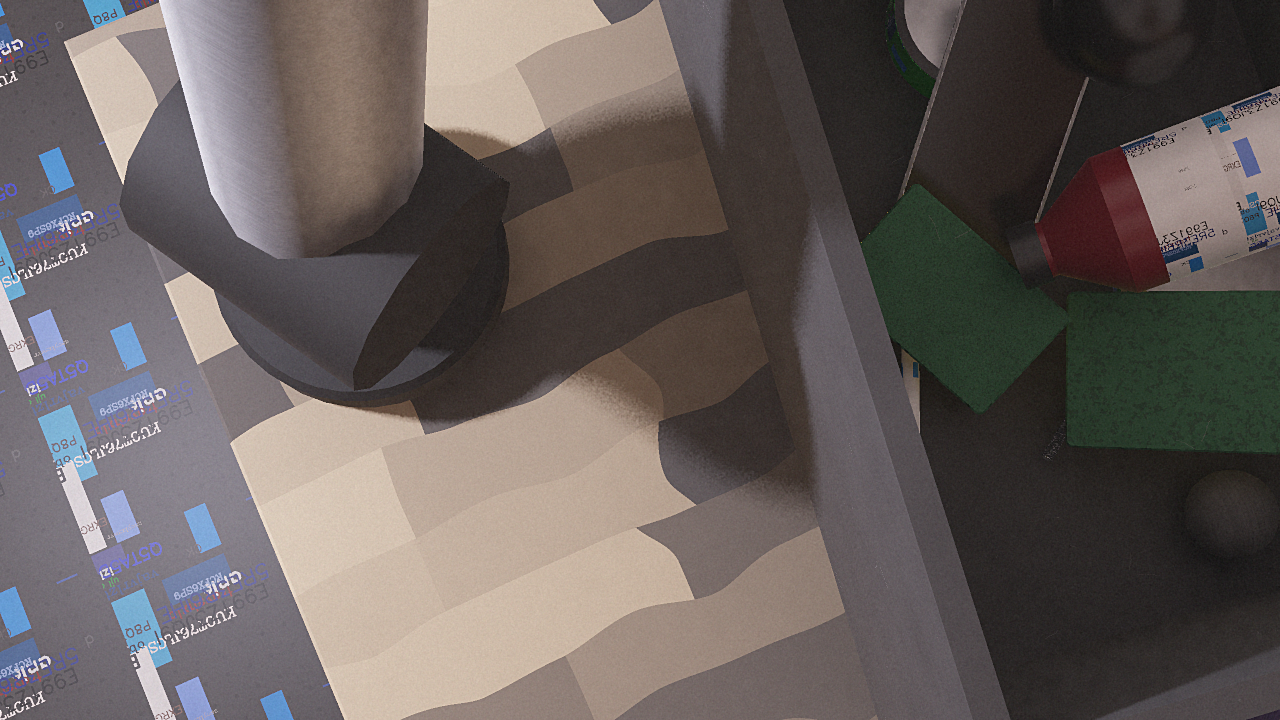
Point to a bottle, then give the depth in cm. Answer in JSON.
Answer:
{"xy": [1164, 204], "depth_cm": 64.5}

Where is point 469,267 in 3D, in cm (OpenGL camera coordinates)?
(-7.6, 4.1, -67.1)

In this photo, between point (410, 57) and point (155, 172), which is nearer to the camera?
point (410, 57)

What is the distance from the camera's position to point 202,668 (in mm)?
1432

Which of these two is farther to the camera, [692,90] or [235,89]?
[692,90]

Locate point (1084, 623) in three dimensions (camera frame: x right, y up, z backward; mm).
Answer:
(218, -129, -739)

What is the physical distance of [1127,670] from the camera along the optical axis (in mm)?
620

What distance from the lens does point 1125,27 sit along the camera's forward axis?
2.137 feet

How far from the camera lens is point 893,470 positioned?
20.98 inches

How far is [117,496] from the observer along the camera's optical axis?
1454 millimetres

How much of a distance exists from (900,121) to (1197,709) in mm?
356

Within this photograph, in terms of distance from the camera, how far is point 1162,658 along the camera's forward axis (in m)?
0.624

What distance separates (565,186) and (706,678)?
25.6cm

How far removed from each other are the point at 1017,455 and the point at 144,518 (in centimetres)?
97.2

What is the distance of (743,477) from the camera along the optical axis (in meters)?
0.749

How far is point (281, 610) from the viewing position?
144.2 cm

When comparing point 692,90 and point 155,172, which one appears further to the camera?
point 692,90

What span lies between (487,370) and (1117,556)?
0.326m
